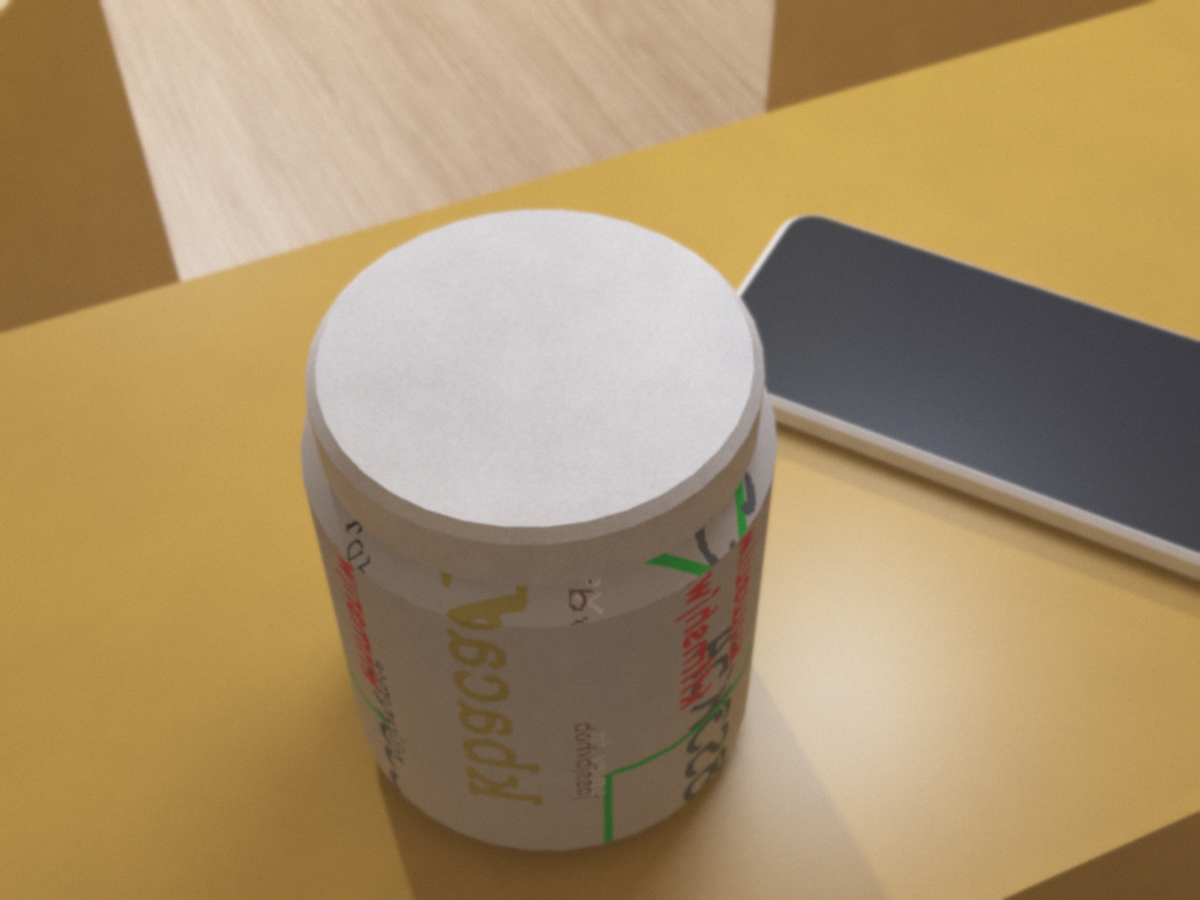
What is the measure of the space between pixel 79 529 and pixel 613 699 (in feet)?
0.544

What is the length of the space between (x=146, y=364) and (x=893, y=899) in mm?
234

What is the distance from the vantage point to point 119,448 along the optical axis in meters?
0.401

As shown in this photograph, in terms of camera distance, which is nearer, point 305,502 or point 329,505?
point 329,505

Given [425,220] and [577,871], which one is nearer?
[577,871]

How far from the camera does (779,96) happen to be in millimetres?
818

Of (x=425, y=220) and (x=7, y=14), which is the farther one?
(x=7, y=14)

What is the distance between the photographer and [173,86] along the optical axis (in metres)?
1.064

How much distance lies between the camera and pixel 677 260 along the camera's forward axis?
0.950 feet

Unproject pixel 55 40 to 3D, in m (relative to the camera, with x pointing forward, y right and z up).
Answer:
(0.560, -0.191, 0.144)

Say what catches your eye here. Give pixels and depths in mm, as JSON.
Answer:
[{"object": "jar", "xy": [542, 520], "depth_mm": 251}]

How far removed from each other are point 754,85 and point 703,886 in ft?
2.661

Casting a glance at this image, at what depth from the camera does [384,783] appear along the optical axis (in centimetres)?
34.0

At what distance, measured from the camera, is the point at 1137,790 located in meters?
0.337

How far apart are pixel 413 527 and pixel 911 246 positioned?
225mm

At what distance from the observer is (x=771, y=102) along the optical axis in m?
0.827

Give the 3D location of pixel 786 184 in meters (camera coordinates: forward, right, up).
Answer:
(0.465, 0.055, 0.078)

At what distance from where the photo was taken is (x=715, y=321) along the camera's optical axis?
0.917ft
